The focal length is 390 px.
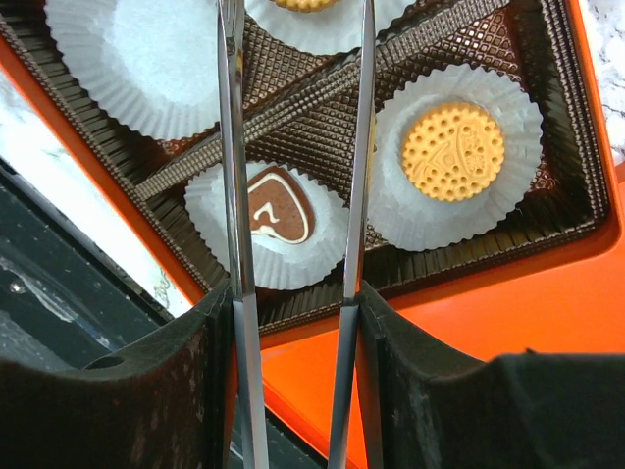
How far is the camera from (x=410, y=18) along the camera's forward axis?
0.482 ft

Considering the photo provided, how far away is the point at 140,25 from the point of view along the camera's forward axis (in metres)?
0.19

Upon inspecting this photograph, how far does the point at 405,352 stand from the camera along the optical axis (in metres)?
0.08

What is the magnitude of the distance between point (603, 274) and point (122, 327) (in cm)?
35.0

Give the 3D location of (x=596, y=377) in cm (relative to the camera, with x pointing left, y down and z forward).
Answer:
(-2.5, 1.2, 3.3)

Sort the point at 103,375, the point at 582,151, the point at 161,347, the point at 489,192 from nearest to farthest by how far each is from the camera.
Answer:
the point at 103,375
the point at 161,347
the point at 582,151
the point at 489,192

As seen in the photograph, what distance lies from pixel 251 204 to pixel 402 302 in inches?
3.90

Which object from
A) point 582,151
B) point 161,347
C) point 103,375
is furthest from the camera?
point 582,151

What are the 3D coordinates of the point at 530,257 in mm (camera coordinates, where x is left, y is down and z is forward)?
(-97, 10, 170)

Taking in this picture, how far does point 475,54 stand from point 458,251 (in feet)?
0.30

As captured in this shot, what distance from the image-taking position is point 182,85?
202 mm

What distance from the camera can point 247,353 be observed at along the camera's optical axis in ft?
0.39

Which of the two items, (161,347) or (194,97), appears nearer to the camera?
(161,347)

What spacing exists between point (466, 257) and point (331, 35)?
12.1cm

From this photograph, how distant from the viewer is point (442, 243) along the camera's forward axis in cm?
20.0

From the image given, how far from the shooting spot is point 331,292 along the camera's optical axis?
220 millimetres

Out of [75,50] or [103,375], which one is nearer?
[103,375]

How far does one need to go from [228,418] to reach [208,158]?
0.366 ft

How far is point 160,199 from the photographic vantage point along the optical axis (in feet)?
0.67

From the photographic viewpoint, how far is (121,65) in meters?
0.20

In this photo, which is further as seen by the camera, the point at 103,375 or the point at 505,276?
the point at 505,276

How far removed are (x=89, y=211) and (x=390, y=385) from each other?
0.859 feet

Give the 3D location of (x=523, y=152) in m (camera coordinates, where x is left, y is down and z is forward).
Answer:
(-0.096, -0.037, 0.174)
